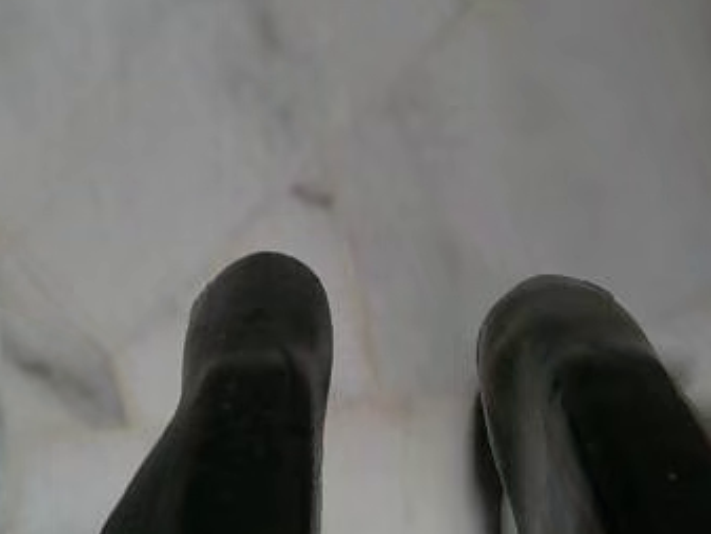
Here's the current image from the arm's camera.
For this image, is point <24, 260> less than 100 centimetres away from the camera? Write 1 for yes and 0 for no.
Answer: 1
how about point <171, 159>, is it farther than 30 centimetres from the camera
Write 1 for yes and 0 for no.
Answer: 1
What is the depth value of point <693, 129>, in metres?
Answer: 0.602
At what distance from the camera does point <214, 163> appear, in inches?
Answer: 25.0
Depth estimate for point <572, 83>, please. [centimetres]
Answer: 60.8
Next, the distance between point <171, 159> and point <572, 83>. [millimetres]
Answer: 299
